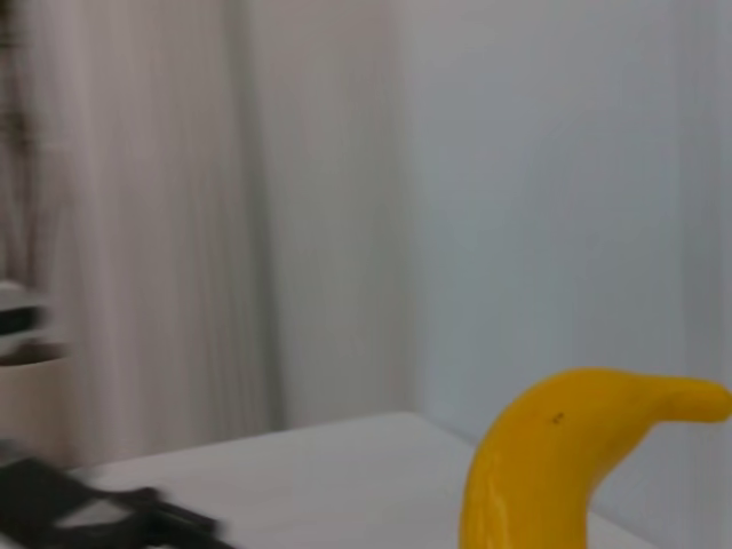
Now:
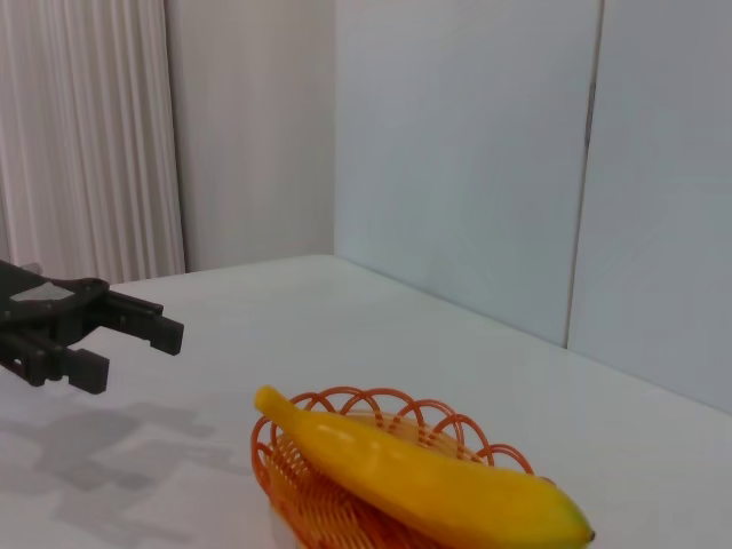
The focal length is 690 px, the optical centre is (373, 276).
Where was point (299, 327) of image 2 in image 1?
[350, 514]
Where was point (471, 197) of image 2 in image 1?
[540, 364]
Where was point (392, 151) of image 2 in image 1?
[453, 307]
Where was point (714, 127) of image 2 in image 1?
out of view
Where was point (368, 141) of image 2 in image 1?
[428, 294]
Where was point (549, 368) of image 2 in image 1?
out of view
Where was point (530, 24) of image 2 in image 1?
[596, 189]
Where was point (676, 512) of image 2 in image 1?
out of view
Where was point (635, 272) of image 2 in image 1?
out of view
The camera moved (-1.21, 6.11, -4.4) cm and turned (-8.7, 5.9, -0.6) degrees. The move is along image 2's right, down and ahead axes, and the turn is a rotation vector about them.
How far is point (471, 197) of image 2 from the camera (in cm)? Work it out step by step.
Match in image 1: (540, 364)
Lens distortion: small
Corrected for the turn = (540, 364) rotated by (8.7, -5.9, 0.6) degrees = (465, 259)
Shift in y = 259 − 197 = 62 px
Pixels from centre = 259 − 276 = -17 px
Depth = (focal length × move down − pixels from centre × move ahead) ÷ shift = (690 × 6.11 − (-17) × (-4.4)) ÷ 62 = (4215.9 − 74.8) ÷ 62 = 4141.1 ÷ 62 = 66.8 cm
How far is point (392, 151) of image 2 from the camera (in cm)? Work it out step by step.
Match in image 1: (453, 307)
Lens distortion: small
Corrected for the turn = (453, 307) rotated by (8.7, -5.9, 0.6) degrees = (382, 202)
Shift in y = 202 − 151 = 51 px
Pixels from centre = 202 − 276 = -74 px
Depth = (focal length × move down − pixels from centre × move ahead) ÷ shift = (690 × 6.11 − (-74) × (-4.4)) ÷ 51 = (4215.9 − 325.6) ÷ 51 = 3890.3 ÷ 51 = 76.3 cm
